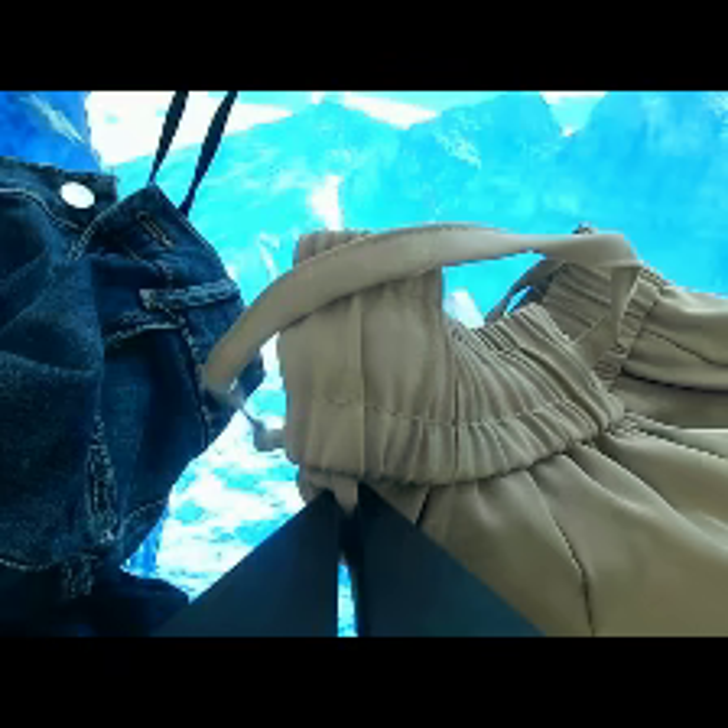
Query: How far back from the lens is the spot at (x=641, y=134)? I need it in cm. Answer in a sentence.
Result: The z-distance from the camera to the spot at (x=641, y=134) is 41.9 centimeters.
Query: Camera-to-spot at (x=125, y=167) range? I need it in cm. Answer in a sentence.
Result: In this image, the depth of the spot at (x=125, y=167) is roughly 44.0 centimeters.
Query: Which has the larger distance to the camera, the spot at (x=180, y=115) or the spot at (x=76, y=430)? Answer in a sentence.
Result: From the camera's viewpoint, the farther of the spot at (x=180, y=115) and the spot at (x=76, y=430) is the spot at (x=180, y=115).
Query: Range to the spot at (x=723, y=222)? I need it in cm. Answer in a sentence.
Result: Relative to the camera, the spot at (x=723, y=222) sits at a depth of 40.9 centimeters.
Query: how far is it the spot at (x=547, y=229) to the spot at (x=206, y=277)
I need it in cm. Answer in a sentence.
Result: The spot at (x=206, y=277) lies at a distance from the spot at (x=547, y=229) of about 18.1 centimeters.
Query: How far does the spot at (x=206, y=277) lie from the point of view of this shot? I need it in cm. Tell me briefly.
Result: The depth of the spot at (x=206, y=277) is 40.1 centimeters.
Query: So is the spot at (x=547, y=229) further from the camera than 24 centimeters, would you say?
Result: Yes
Query: what's the real distance the spot at (x=641, y=134) to the spot at (x=76, y=430)
I need it in cm. Answer in a sentence.
Result: The spot at (x=76, y=430) lies at a distance from the spot at (x=641, y=134) of about 32.6 centimeters.
